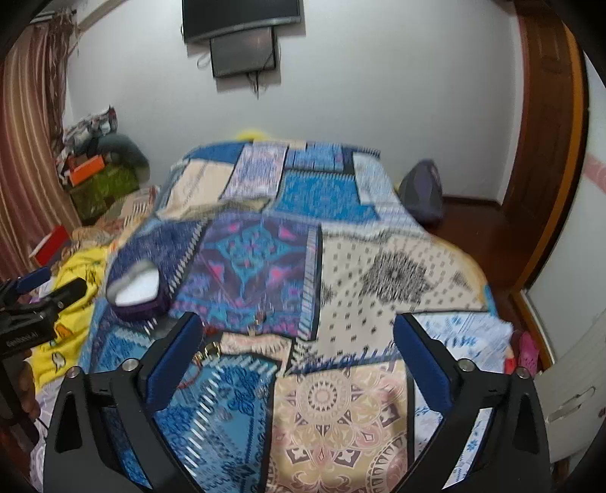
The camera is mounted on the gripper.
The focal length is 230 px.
- Estimate the distance from the camera to the box seen at (134, 290). Answer in millimeters. Leave out the unit.
= 281
- How much extra depth does the point at (358, 163) have over the point at (270, 305) in millimeters? Leave out the unit.
= 425
- Distance between the box seen at (134, 290) and the dark bag seen at (422, 190) please
Answer in millimeters. Leave out the unit.
= 1515
